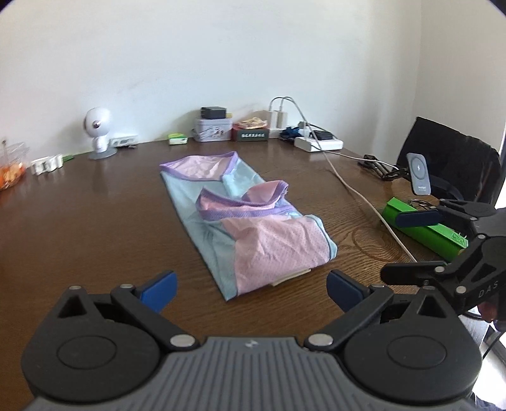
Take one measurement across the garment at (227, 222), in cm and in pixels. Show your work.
Physical span ≈ 13.5 cm
Opposite edges: (193, 241), (287, 189)
Span in pixels = √((287 - 193)² + (241 - 189)²) = 107 px
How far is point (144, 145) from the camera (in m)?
0.60
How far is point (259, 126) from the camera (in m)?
0.68
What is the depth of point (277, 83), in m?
0.71
